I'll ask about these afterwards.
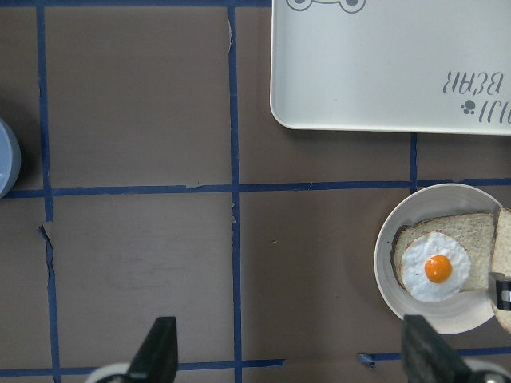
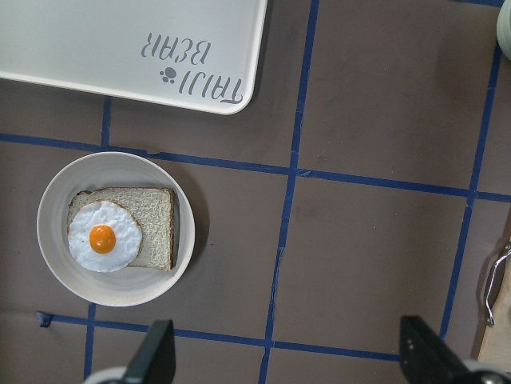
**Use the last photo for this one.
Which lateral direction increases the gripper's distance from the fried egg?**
Right.

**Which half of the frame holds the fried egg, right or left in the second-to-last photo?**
Right.

